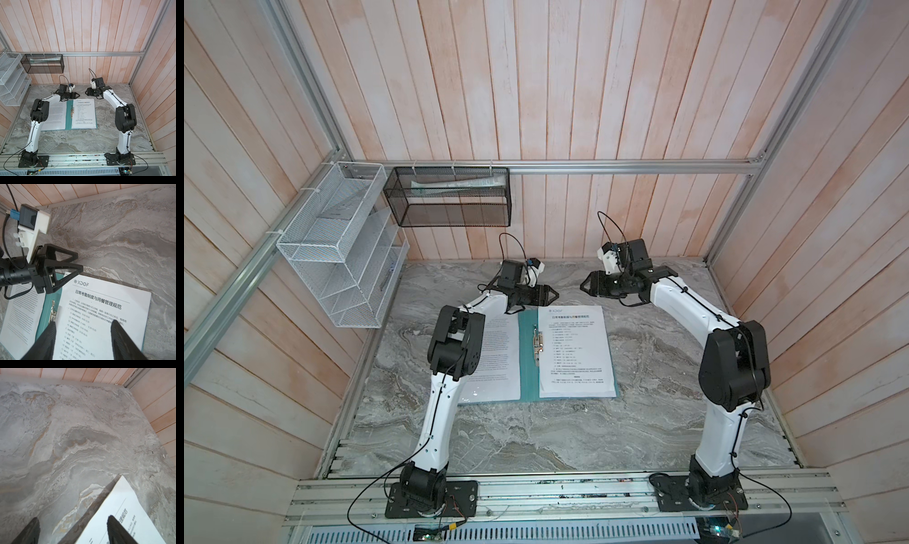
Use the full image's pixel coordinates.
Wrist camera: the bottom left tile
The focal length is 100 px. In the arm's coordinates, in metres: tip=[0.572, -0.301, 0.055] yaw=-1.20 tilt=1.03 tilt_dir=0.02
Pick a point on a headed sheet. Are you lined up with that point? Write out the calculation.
Headed sheet: at (120, 503)
Spot straight below the gripper: (57, 521)
Offset right in the image: about 0.117 m
Offset up in the image: about 0.024 m
Image right, in the arm's axes = (cos(yaw), sin(yaw)) = (cos(-1.20), sin(-1.20)) = (0.362, -0.932)
Image up, in the arm's axes = (-sin(yaw), cos(yaw)) = (0.932, 0.362)
Move = offset right * image right + offset up * image up = 0.117 * (0.362, -0.932) + 0.024 * (0.932, 0.362) = (0.065, -0.100) m
New position = tip + move = (0.572, -0.301) + (0.065, -0.100) = (0.637, -0.401) m
Length of the move = sqrt(0.065^2 + (-0.100)^2) = 0.119 m
Lined up (within 0.02 m)? 0.119 >= 0.02, so no
